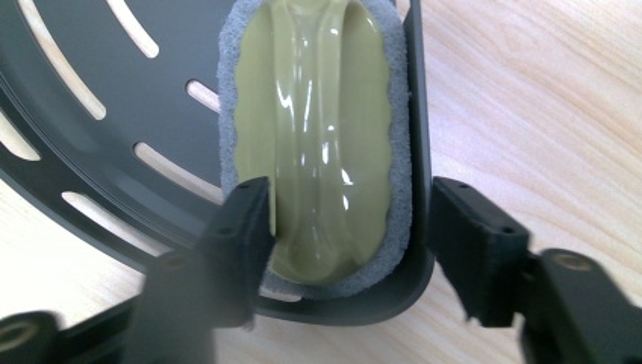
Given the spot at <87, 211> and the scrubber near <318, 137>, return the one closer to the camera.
It looks like the scrubber near <318, 137> is nearer.
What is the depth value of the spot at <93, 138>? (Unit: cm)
Somewhere near 17 cm.
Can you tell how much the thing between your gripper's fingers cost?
No, I can't tell its price from a photo.
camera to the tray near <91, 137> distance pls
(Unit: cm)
About 17 cm.
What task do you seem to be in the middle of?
Picking up or placing a scrubber
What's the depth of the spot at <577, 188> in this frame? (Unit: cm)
It's 16 cm away.
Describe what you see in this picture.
A green-handled scrubber with a grey sponge pad sits in a dark slotted tray on a light wood-grain surface, with black gripper fingers on either side of it.
